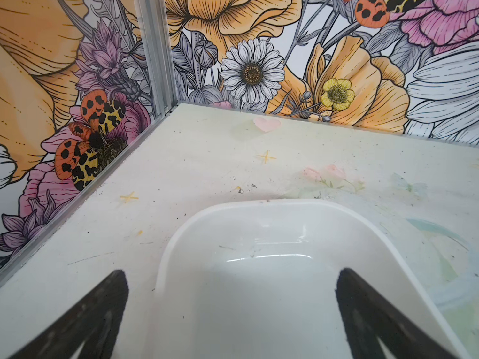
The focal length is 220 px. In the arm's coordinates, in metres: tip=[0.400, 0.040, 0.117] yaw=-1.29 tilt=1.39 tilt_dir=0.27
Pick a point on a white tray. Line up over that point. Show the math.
White tray: pixel (266, 204)
Spot straight below the gripper: (229, 355)
Gap right in the image ≈ 0.030 m
Gap up in the image ≈ 0.079 m
Image right, in the arm's axes = (cos(yaw), sin(yaw)) = (cos(-1.29), sin(-1.29)) = (0.277, -0.961)
Image up, in the arm's axes = (-sin(yaw), cos(yaw)) = (0.961, 0.277)
Move = gap right × image right + gap up × image up = 0.030 × (0.277, -0.961) + 0.079 × (0.961, 0.277) = (0.084, -0.007) m
Target = tip + move = (0.400, 0.040) + (0.084, -0.007) = (0.484, 0.033) m
Length of the move = √(0.084² + (-0.007)²) = 0.084 m
Already lined up (within 0.02 m)? 0.084 ≥ 0.02, so no
